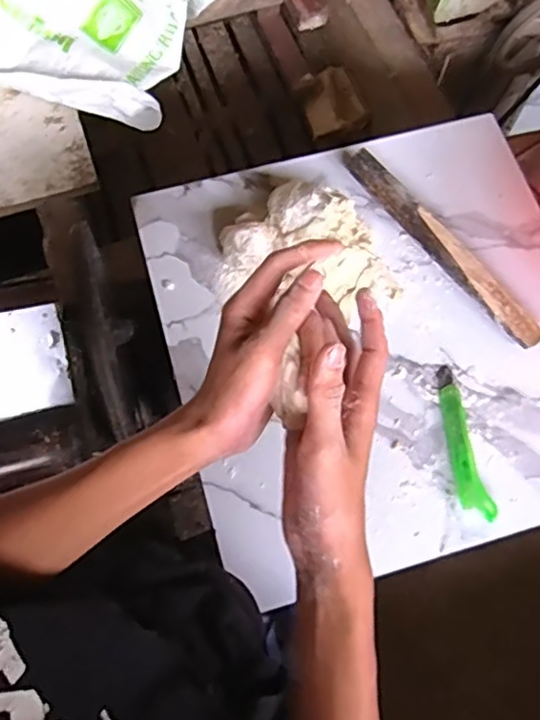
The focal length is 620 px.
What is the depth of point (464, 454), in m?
0.672
